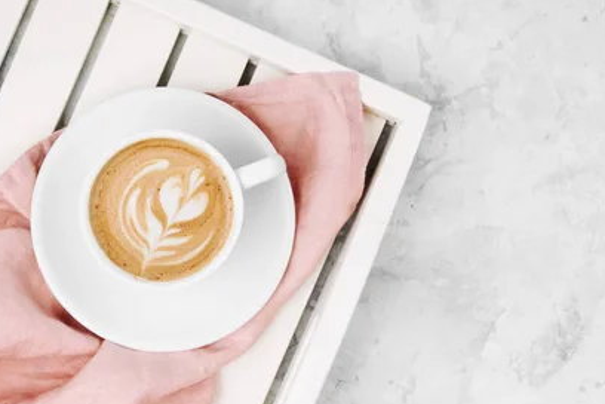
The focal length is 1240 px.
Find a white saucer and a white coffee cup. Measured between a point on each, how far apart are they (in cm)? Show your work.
White saucer: at (141, 300), depth: about 72.7 cm
White coffee cup: at (233, 183), depth: about 68.8 cm
Gap in the image plane: about 9.0 cm
Depth gap = 72.7 - 68.8 = 3.9 cm
Distance = sqrt(gap in the image plane^2 + depth gap^2) = sqrt(9.0^2 + 3.9^2) = 9.8 cm
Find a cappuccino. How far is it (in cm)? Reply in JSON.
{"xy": [160, 210], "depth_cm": 70.2}
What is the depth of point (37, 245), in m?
0.71
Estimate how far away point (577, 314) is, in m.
0.83
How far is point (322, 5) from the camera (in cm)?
84.3
